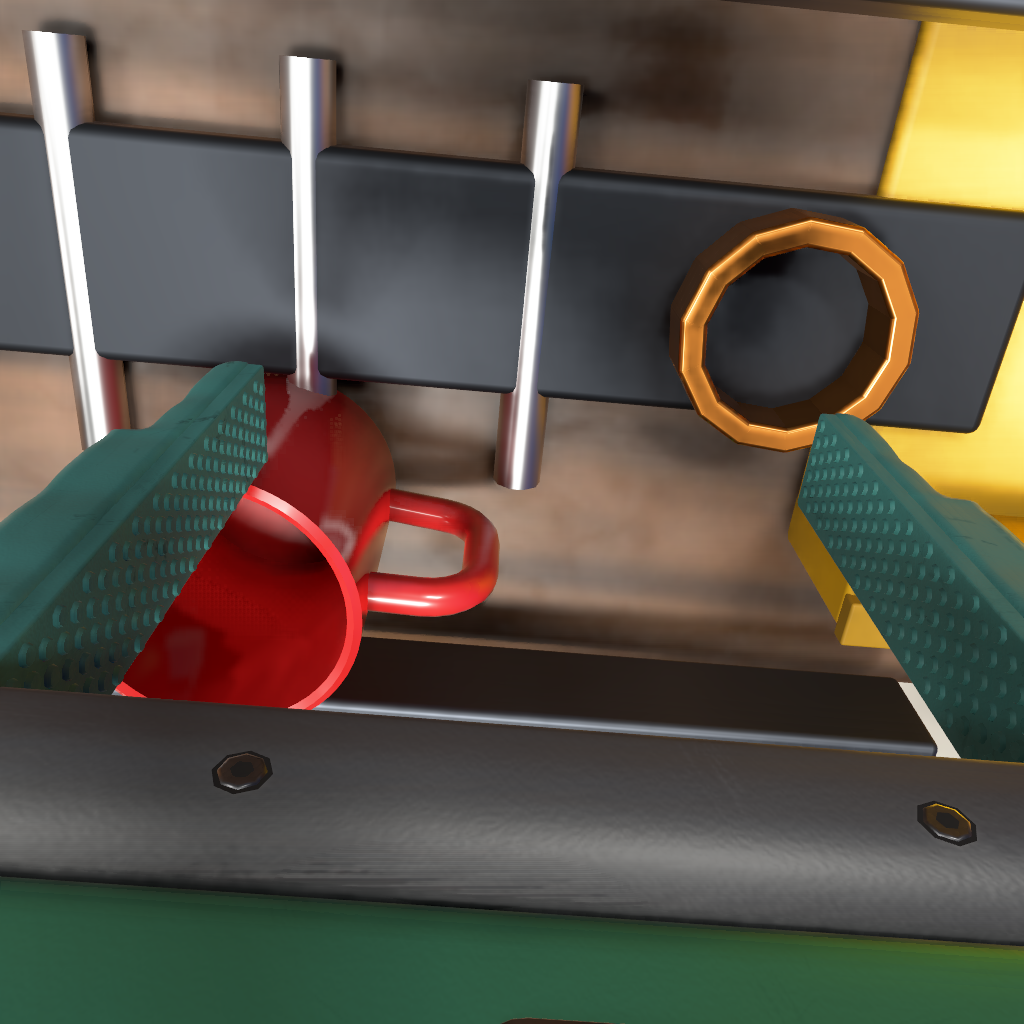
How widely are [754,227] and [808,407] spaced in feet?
0.201

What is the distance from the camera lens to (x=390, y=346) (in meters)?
0.275

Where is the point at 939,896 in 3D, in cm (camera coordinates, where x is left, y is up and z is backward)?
(-3.2, -2.9, -6.6)

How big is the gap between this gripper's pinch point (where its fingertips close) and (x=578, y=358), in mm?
76

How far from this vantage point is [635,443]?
1.000 ft

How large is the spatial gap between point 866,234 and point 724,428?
0.215 feet

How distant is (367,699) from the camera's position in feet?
0.953

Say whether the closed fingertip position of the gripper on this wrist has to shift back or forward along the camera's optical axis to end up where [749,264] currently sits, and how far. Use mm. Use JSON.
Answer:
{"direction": "forward", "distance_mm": 36}

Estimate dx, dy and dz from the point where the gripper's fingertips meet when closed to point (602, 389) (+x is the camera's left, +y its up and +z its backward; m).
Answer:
(-0.023, 0.021, -0.073)

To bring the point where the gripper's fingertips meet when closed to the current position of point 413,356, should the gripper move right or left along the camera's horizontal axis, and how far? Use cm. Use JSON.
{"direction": "left", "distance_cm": 3.8}

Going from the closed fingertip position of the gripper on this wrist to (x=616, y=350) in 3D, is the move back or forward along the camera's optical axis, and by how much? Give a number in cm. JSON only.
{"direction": "forward", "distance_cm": 6.7}

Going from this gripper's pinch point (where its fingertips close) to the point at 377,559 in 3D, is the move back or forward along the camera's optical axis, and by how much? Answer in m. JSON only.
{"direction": "forward", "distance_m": 0.053}

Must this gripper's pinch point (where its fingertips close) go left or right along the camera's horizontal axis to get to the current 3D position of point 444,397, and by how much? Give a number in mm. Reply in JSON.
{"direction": "left", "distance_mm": 29}

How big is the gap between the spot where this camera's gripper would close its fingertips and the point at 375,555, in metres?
0.074

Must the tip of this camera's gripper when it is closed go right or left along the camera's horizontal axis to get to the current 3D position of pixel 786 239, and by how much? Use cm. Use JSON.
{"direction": "right", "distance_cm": 6.9}

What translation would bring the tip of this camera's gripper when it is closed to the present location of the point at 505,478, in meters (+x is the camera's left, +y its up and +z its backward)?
(0.009, -0.007, -0.088)

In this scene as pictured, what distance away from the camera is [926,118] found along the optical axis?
25.1cm

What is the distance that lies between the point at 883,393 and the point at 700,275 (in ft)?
0.217

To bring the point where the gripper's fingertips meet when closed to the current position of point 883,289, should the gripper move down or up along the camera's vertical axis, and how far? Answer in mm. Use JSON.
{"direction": "up", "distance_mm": 45}

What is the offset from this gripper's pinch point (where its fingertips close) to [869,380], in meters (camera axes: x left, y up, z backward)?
(-0.099, 0.021, -0.052)
